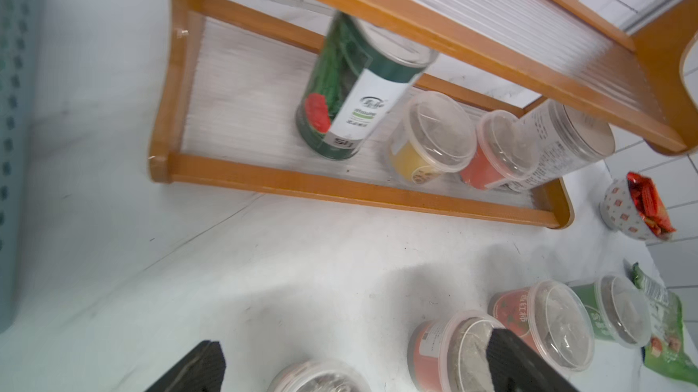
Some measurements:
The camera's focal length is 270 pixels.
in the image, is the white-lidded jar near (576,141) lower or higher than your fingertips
higher
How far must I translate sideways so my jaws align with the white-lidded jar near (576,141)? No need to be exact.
right: 25 cm
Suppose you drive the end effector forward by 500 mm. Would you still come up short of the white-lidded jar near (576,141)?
no
